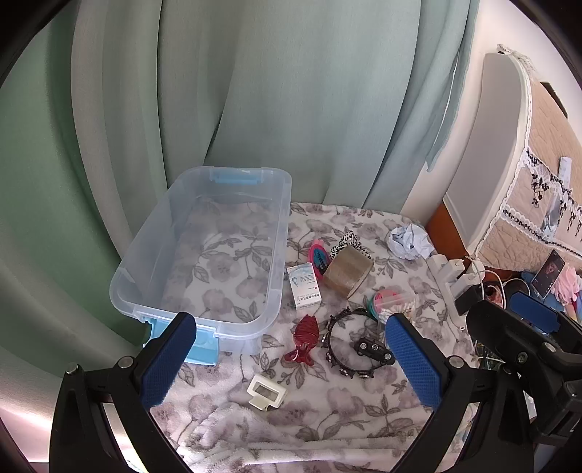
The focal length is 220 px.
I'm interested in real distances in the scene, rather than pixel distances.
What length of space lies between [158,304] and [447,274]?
1.918 feet

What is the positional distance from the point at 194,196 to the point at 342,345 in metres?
0.393

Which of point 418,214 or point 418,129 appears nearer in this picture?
point 418,129

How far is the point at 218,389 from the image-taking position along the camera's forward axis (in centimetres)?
26.3

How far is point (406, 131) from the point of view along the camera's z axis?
41.8cm

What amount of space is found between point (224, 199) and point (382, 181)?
1.286 feet

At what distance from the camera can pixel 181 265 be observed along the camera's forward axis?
0.402 metres

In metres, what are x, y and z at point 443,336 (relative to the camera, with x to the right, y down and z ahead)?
(0.296, 0.167, 0.330)

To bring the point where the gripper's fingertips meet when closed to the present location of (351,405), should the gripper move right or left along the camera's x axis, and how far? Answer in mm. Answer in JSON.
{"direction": "right", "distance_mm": 90}

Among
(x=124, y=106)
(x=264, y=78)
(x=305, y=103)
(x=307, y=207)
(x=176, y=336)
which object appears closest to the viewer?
(x=176, y=336)

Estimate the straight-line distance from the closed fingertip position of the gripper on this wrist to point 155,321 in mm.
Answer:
183

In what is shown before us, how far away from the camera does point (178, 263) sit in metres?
0.405

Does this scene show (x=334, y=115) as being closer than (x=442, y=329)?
No

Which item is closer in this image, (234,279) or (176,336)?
(176,336)

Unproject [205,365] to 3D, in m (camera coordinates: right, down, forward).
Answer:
(-0.127, 0.175, 0.285)

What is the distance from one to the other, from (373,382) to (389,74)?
588 mm

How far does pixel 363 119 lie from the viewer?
423mm

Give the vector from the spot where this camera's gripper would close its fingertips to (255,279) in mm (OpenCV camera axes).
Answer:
(-62, 20, 268)

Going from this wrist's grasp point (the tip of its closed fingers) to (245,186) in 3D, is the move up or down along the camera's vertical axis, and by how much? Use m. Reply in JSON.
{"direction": "up", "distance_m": 0.158}

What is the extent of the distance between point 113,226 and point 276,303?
1.091 ft

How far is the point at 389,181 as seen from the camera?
0.522m

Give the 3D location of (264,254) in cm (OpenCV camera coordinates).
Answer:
(-5.1, 1.0, 43.9)

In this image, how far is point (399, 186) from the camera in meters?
0.532

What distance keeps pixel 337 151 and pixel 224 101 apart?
0.289 meters

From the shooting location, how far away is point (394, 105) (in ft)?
1.234

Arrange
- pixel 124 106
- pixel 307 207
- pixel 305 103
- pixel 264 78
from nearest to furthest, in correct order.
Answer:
pixel 124 106
pixel 264 78
pixel 305 103
pixel 307 207

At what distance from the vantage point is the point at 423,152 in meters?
0.458
